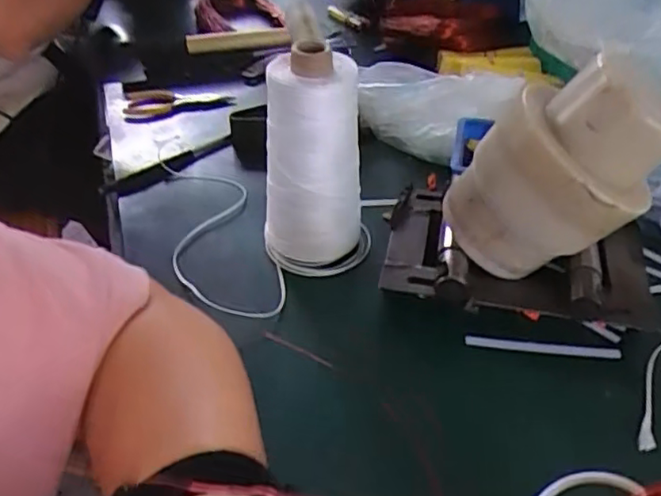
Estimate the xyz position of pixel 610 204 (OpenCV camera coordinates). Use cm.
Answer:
(17.6, -2.8, 39.1)

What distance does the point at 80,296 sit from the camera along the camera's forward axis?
29.9 centimetres

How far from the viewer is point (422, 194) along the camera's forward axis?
56.3 centimetres

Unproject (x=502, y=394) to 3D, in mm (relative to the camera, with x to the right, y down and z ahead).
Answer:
(126, 108, 458)

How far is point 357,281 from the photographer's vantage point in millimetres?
518

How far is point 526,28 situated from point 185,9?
55.5 cm

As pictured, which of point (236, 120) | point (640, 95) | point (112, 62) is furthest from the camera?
point (112, 62)

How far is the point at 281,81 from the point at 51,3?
1.561 feet

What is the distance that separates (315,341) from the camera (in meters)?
0.510

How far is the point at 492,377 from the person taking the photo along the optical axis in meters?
0.461

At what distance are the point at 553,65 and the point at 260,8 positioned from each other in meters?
0.467

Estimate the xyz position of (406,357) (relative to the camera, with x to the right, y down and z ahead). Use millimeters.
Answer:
(59, 86, 487)

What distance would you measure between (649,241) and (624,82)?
0.197 metres

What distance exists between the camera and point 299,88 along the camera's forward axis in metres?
0.437

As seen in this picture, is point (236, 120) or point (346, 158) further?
point (236, 120)

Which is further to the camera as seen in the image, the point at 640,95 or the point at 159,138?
the point at 159,138

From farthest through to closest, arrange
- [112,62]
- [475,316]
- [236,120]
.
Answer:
1. [112,62]
2. [236,120]
3. [475,316]

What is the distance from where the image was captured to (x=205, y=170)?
636 mm

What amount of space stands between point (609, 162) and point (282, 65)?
24.0 centimetres

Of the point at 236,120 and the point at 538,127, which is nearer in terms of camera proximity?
the point at 538,127

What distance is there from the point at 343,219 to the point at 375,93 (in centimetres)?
18.1

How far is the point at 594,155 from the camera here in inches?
15.66

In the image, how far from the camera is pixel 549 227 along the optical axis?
417 mm
